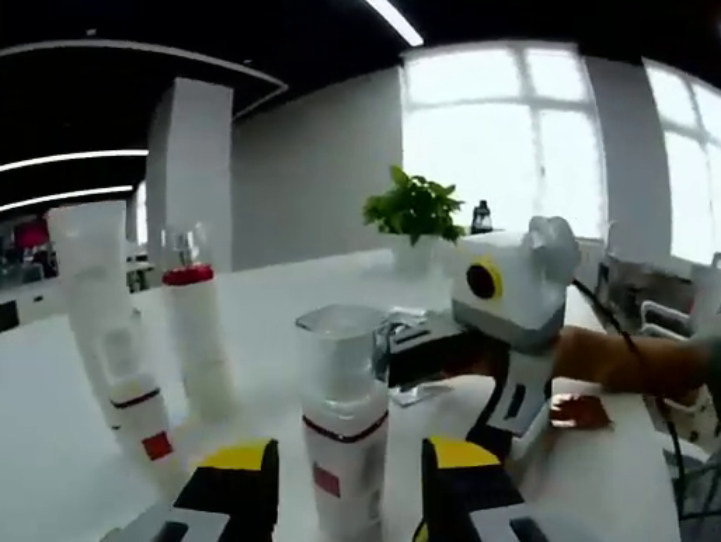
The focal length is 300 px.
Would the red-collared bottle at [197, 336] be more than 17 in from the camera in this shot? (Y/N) N
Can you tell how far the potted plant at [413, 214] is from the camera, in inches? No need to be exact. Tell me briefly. Around 39 in.
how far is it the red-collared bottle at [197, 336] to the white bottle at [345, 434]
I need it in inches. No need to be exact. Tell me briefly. About 6 in.
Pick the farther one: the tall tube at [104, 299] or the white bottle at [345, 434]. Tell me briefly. Probably the tall tube.
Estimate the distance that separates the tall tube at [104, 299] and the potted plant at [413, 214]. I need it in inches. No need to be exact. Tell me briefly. I get 37 in.
